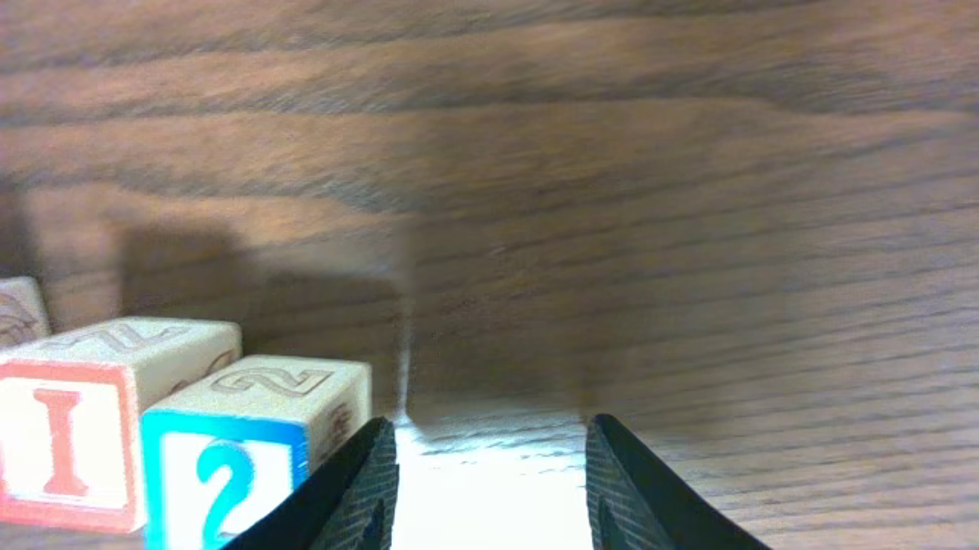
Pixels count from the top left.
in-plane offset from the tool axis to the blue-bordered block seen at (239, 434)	39 mm to the left, then 14 mm up
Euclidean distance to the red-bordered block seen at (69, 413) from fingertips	72 mm
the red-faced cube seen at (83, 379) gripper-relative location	67 mm to the left, then 21 mm up, then 5 mm back
